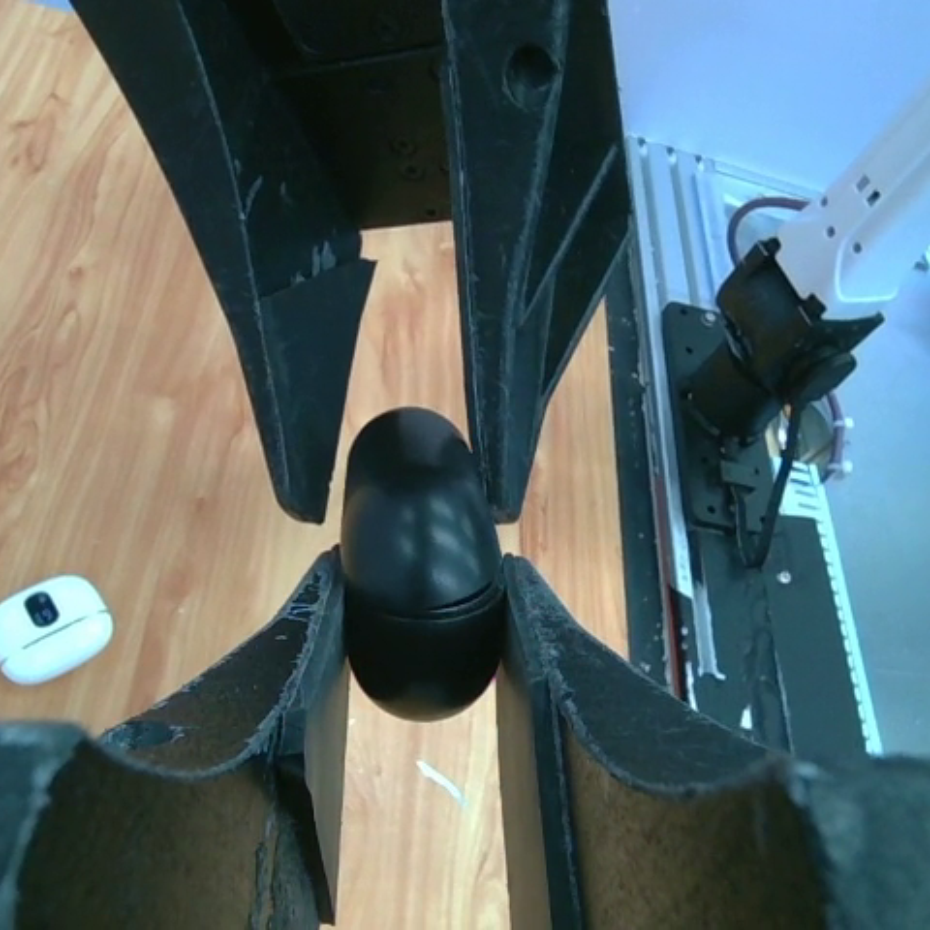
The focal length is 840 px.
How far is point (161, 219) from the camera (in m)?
0.573
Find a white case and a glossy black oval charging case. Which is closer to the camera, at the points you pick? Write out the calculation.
White case: pixel (49, 628), depth ≈ 39.2 cm
Glossy black oval charging case: pixel (421, 562), depth ≈ 11.5 cm
Compare the depths: 11.5 < 39.2
Closer: glossy black oval charging case
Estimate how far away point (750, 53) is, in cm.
70.7
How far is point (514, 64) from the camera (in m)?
0.133
